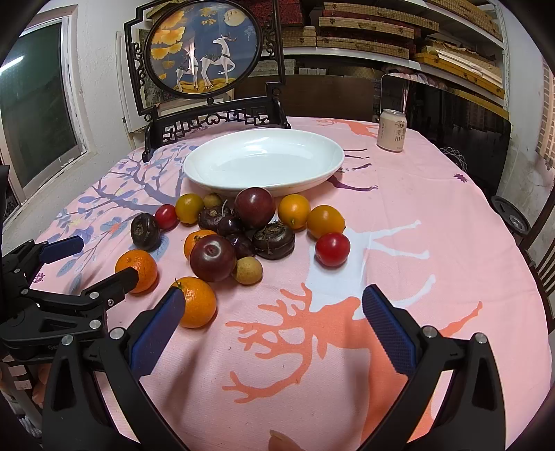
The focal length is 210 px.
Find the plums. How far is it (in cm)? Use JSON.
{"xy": [255, 207], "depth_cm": 19.4}
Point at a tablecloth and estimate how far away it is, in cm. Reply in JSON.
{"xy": [398, 215], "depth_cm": 23.7}
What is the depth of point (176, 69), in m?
0.390
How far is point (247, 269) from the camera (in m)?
0.173
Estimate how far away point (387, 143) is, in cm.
40.1
